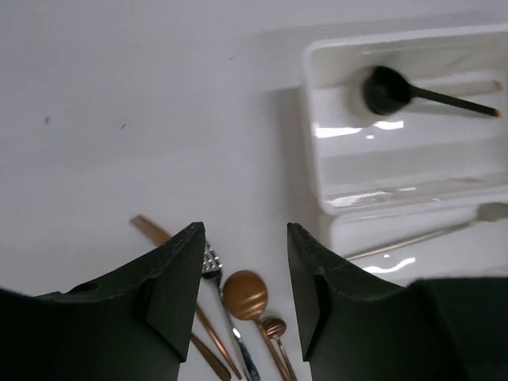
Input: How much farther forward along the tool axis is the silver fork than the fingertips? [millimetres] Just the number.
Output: 72
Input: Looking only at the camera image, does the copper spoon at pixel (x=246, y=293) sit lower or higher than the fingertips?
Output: lower
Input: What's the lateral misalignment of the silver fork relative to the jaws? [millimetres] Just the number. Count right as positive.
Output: -42
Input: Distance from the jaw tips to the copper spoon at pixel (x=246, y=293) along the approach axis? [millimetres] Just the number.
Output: 49
